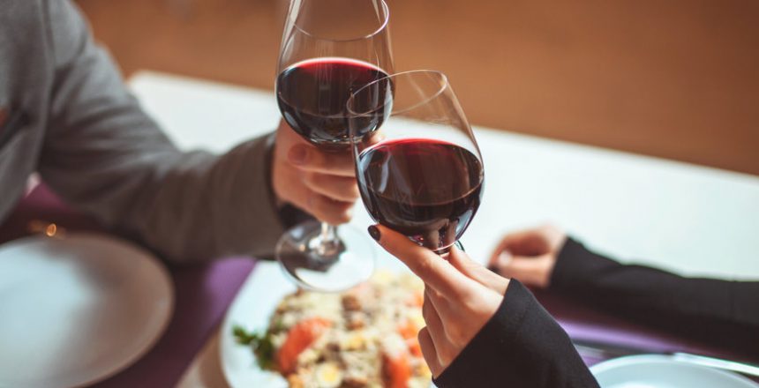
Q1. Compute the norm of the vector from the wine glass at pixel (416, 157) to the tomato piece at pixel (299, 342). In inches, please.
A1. That's roughly 9.1 inches.

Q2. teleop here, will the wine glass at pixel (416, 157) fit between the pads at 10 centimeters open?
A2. yes

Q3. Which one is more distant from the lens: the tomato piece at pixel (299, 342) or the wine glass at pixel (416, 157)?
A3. The farther one is the tomato piece.

